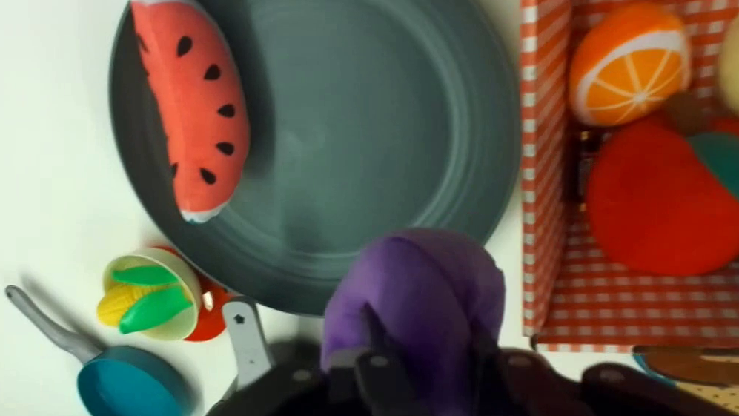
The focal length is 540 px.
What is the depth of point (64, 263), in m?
0.49
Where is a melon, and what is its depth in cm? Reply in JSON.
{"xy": [202, 112], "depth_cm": 31.0}
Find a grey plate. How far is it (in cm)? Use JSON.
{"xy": [349, 134], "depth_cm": 34.8}
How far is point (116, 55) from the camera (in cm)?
33.2
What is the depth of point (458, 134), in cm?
32.1
